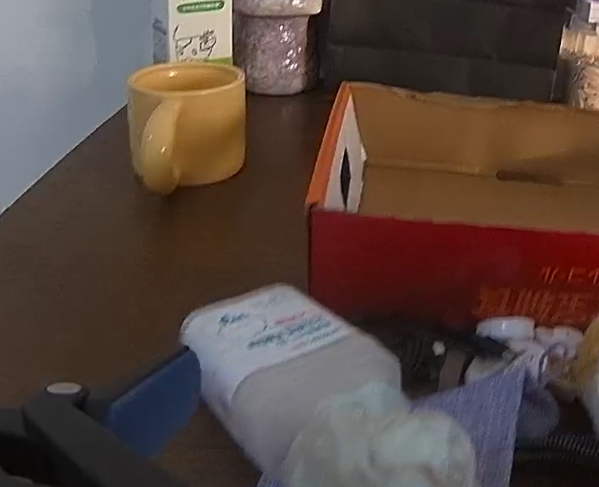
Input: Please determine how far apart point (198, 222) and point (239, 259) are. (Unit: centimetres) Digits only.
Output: 5.7
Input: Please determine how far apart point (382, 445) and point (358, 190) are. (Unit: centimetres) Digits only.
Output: 30.2
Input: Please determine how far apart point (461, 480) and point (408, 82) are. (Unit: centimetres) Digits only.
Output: 54.6
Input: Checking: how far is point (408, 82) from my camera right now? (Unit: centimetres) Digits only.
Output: 66.3
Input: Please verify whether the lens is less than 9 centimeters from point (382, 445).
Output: No
